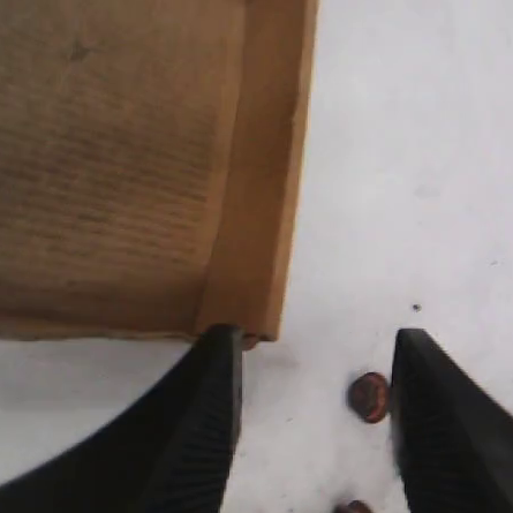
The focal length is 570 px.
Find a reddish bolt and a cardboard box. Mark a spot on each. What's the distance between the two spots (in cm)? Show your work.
Reddish bolt: pixel (366, 394), depth ≈ 23.9 cm
Cardboard box: pixel (125, 98), depth ≈ 20.9 cm
Offset across the image ≈ 14.9 cm
Depth offset = 23.9 − 20.9 = 3.0 cm
Straight-line distance = √(offset across the image² + depth offset²) = √(14.9² + 3.0²) = 15.2 cm
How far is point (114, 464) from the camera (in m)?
0.068
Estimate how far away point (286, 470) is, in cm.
22.2
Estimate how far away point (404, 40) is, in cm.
31.3
